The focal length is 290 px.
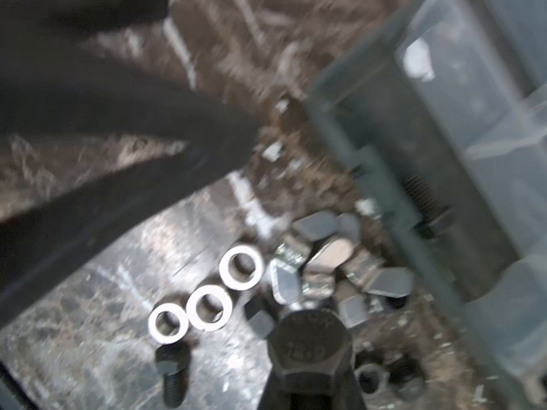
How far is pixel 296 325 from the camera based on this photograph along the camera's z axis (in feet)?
0.277

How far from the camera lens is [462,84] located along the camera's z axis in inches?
5.10

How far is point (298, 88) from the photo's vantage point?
6.77 inches

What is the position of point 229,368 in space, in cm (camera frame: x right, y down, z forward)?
(-2.5, 9.2, 18.0)

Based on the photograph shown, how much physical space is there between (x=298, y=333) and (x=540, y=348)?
117mm

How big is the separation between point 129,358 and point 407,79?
224mm

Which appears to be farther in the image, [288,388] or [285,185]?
[285,185]

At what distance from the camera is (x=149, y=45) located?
175 mm

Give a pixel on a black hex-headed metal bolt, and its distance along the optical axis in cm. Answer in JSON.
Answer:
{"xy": [312, 351], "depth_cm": 7.8}

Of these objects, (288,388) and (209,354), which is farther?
(209,354)

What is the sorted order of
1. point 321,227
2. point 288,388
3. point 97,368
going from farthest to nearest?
1. point 97,368
2. point 321,227
3. point 288,388

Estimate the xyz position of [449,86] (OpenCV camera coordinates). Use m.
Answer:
(0.089, -0.055, 0.138)

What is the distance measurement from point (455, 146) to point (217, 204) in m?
0.146

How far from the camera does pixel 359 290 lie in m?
0.158

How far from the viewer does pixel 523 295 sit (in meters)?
0.142

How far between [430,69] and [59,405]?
27.2cm

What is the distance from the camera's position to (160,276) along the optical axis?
180 mm

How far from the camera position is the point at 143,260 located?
0.592 feet

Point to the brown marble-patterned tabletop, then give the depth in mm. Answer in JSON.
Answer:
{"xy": [111, 402], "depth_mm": 185}
